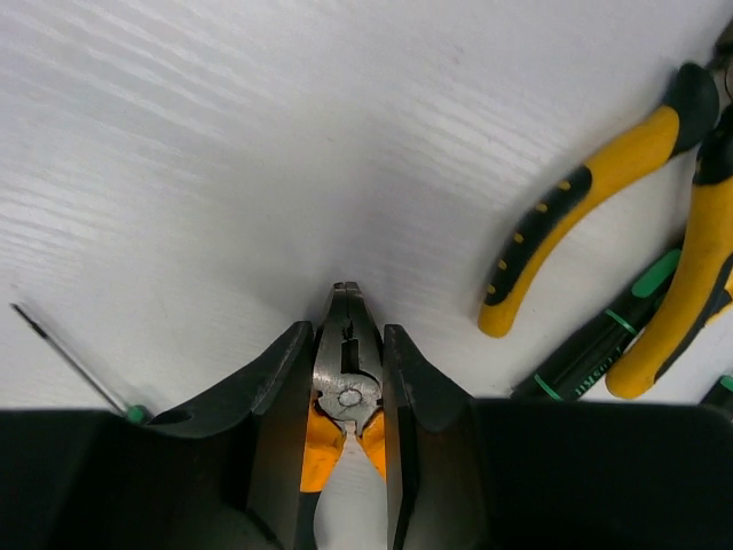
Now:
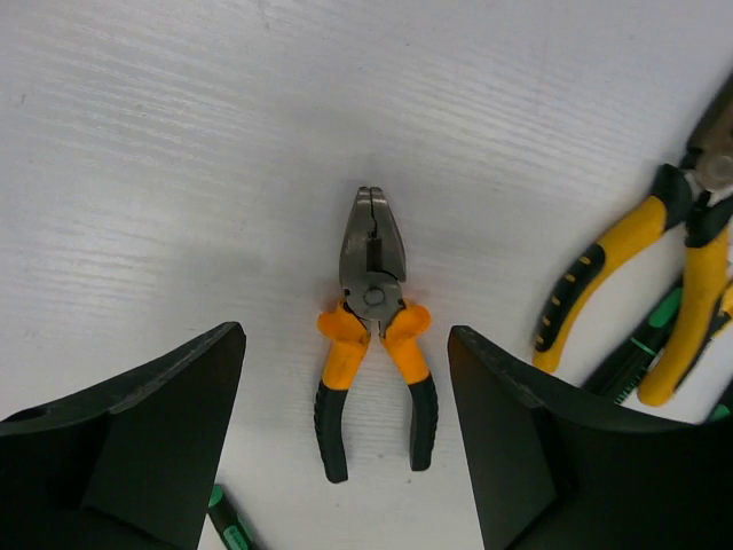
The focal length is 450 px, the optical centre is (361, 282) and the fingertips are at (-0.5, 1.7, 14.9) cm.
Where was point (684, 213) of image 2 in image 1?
[702, 132]
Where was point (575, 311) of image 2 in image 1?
[544, 251]
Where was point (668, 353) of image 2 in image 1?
[651, 331]
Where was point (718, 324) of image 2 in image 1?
[719, 305]
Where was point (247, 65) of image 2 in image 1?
out of view
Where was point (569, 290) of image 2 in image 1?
[538, 223]
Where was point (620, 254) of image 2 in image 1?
[612, 179]
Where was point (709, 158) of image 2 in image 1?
out of view
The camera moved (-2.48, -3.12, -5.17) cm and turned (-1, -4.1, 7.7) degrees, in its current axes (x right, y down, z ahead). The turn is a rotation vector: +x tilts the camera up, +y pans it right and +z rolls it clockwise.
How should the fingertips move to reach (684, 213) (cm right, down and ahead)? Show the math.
Match in image 1: (702, 132)
Lens distortion: small
Without the rotation = (702, 132) rotated by (1, 4.1, -7.7) degrees = (732, 65)
Shift in y = 65 - 213 = -148 px
Pixels from centre = 65 - 282 = -217 px
Depth = (focal length × move down - pixels from centre × move ahead) / shift = (450 × (-3.12) - (-217) × (-5.17)) / (-148) = (-1404 - 1121.89) / (-148) = -2525.89 / (-148) = 17.1 cm
Right of the camera ≈ 12.5 cm
Down from the camera ≈ -2.6 cm
From the fingertips = (right, down, depth) - fingertips = (12.5, -2.6, 17.1) - (-0.5, 1.7, 14.9) = (13.0, -4.3, 2.2) cm
Between the fingers? no
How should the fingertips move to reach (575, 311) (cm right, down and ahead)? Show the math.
Match in image 1: (544, 251)
Lens distortion: small
Without the rotation = (544, 251) rotated by (1, 4.1, -7.7) degrees = (576, 215)
Shift in y = 215 - 311 = -96 px
Pixels from centre = 215 - 282 = -67 px
Depth = (focal length × move down - pixels from centre × move ahead) / shift = (450 × (-3.12) - (-67) × (-5.17)) / (-96) = (-1404 - 346.39) / (-96) = -1750.39 / (-96) = 18.2 cm
Right of the camera = (x - centre x) × depth / focal length = (575 - 361) × 18.2 / 450 = 8.7 cm
Down from the camera = (y - centre y) × depth / focal length = (311 - 282) × 18.2 / 450 = 1.2 cm
From the fingertips = (right, down, depth) - fingertips = (8.7, 1.2, 18.2) - (-0.5, 1.7, 14.9) = (9.2, -0.5, 3.3) cm
Between the fingers? no
